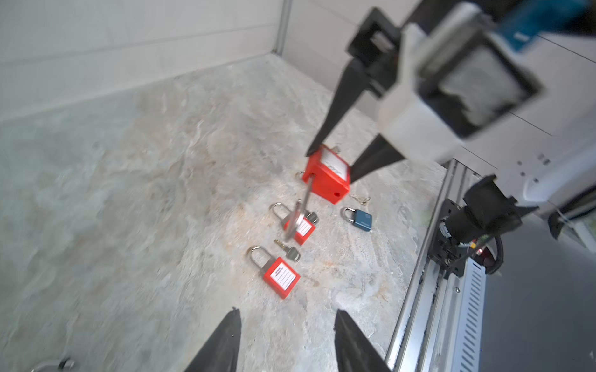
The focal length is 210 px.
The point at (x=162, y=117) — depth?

48 cm

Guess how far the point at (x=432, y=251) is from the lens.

45 cm

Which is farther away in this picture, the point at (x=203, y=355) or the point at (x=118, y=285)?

The point at (x=118, y=285)

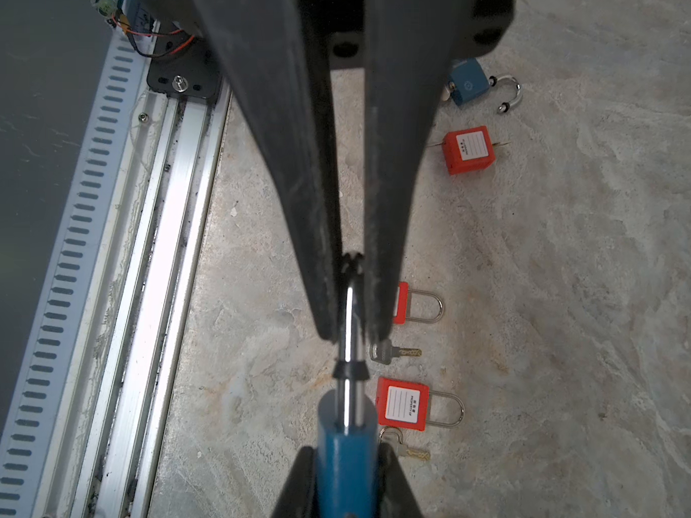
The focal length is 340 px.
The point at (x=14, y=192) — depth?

32 cm

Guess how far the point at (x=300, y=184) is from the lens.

6 cm

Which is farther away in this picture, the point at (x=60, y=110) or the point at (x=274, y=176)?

The point at (x=60, y=110)

